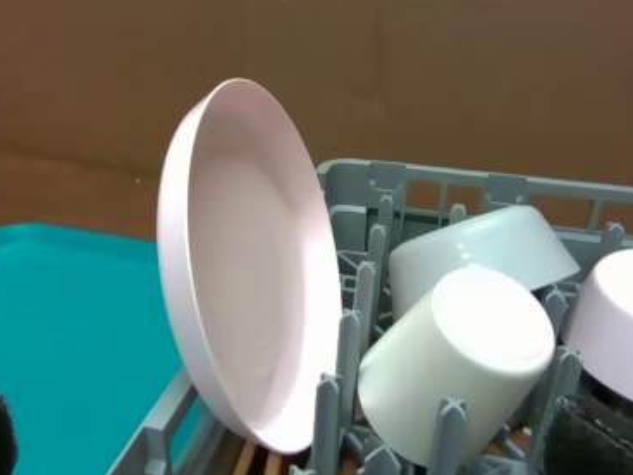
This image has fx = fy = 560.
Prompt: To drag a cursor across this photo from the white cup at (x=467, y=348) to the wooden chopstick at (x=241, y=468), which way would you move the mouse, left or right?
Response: left

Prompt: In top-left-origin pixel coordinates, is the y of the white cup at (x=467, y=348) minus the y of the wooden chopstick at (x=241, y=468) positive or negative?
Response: negative

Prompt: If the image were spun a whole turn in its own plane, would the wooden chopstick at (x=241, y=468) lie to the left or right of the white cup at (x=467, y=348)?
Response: left

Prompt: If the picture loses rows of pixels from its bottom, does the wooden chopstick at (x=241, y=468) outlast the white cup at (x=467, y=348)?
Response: no

